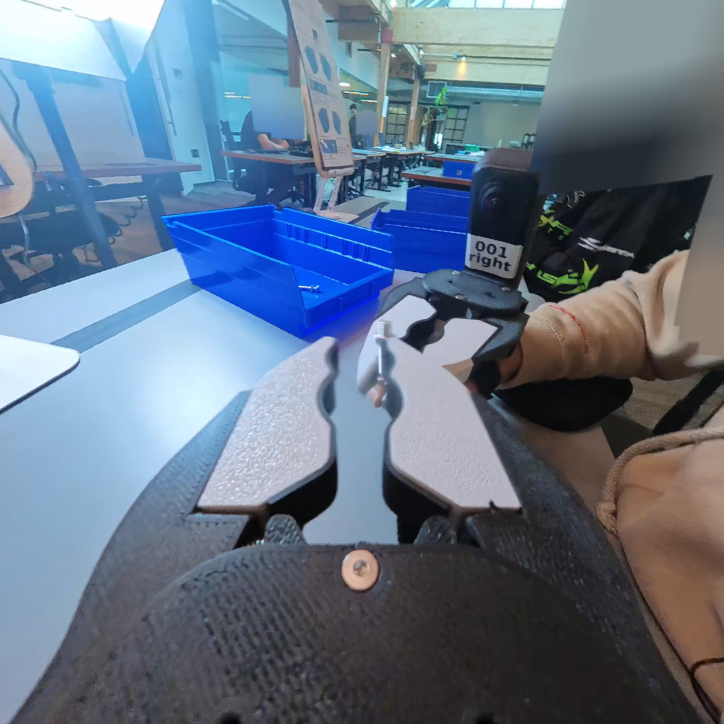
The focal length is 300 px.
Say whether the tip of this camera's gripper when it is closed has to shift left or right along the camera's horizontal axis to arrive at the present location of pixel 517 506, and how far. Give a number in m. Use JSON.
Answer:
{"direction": "right", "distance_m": 0.033}

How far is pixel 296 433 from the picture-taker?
0.263 feet

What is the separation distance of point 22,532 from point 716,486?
432 millimetres

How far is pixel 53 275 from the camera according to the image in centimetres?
168.5

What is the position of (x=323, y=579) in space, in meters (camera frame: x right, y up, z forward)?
(-0.006, -0.035, 0.049)

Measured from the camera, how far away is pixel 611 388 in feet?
1.138

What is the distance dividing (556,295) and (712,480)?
748 millimetres

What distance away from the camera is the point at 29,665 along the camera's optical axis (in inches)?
5.87

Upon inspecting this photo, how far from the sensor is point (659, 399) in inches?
57.28

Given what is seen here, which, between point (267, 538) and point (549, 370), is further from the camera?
point (549, 370)

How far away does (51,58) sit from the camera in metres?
0.407

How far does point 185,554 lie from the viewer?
0.055 m

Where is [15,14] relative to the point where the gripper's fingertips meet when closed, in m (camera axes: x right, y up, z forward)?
(-0.433, 0.426, 0.235)

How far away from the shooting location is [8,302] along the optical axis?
41.3 centimetres

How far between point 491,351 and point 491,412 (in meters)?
0.097

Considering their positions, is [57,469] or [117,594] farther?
[57,469]

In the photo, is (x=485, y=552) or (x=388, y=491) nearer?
(x=485, y=552)

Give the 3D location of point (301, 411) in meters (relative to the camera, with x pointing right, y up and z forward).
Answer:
(-0.017, -0.014, 0.087)

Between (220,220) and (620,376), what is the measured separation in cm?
62.2

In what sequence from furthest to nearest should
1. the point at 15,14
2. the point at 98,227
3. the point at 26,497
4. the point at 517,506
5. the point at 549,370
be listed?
the point at 98,227 → the point at 15,14 → the point at 549,370 → the point at 26,497 → the point at 517,506

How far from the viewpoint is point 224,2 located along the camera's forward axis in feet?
14.403

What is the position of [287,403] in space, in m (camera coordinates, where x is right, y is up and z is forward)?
(-0.022, -0.012, 0.090)

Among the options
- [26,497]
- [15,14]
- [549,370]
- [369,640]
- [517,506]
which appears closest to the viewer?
[369,640]

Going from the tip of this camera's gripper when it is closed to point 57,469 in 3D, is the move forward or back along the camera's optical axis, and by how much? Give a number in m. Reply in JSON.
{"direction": "forward", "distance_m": 0.086}

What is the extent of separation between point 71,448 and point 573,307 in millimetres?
486

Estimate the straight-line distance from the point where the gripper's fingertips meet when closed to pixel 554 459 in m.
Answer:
0.241

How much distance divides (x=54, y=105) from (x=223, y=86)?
20.221 feet
